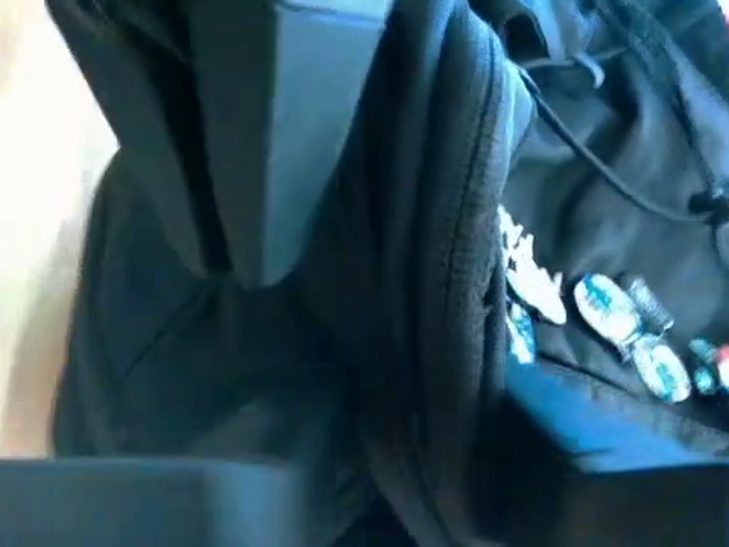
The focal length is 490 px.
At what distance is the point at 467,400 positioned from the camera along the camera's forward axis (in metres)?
0.075

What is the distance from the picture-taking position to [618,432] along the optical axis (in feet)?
0.212

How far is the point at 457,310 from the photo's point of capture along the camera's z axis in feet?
0.244

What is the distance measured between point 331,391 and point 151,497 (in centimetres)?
4.4

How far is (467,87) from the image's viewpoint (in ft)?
0.243

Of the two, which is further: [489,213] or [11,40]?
[11,40]

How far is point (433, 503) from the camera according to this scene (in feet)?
0.262

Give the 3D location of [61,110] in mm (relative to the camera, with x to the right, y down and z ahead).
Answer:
(-120, -65, 192)

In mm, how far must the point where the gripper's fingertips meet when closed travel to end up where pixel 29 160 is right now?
161

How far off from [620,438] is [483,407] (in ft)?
0.064

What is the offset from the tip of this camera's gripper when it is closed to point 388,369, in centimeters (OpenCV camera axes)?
(-0.6, -0.3, -2.7)

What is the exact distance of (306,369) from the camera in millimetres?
85

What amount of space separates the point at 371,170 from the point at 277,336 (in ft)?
0.128

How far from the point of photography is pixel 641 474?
0.046 meters

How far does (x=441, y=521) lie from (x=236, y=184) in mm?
62

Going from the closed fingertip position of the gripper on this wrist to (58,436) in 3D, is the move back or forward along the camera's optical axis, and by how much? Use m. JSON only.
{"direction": "forward", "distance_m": 0.034}

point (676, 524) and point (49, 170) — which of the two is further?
point (49, 170)

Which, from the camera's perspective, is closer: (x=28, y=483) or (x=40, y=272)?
(x=28, y=483)

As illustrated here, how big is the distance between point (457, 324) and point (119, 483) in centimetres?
5.2

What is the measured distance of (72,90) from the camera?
198mm

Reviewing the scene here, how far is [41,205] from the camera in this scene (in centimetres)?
17.4

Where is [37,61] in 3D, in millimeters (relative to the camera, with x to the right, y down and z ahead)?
(-131, -85, 194)

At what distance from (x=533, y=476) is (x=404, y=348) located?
0.026m

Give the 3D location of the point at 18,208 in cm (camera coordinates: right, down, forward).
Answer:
(-12.1, -2.3, 16.9)

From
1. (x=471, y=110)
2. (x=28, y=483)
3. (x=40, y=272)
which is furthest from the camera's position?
(x=40, y=272)

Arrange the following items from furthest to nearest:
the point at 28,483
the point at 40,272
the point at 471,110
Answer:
the point at 40,272
the point at 471,110
the point at 28,483
